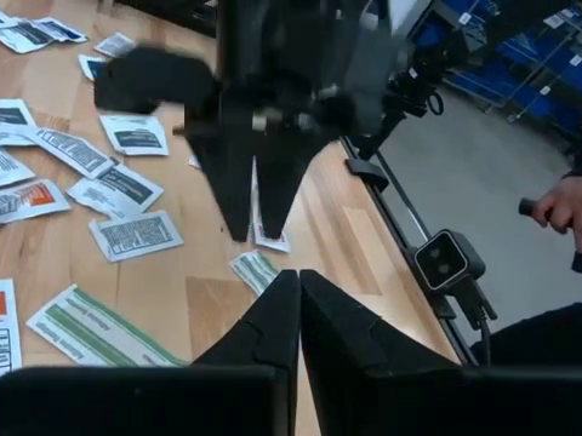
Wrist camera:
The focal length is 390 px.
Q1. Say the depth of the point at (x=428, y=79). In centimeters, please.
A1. 73.7

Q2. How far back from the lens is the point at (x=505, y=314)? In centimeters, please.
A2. 204.0

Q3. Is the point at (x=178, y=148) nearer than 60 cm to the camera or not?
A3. yes

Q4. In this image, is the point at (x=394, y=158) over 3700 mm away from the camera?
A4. no

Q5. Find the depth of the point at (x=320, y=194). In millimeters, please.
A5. 414

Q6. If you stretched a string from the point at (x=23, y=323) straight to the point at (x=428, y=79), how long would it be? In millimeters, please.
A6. 738

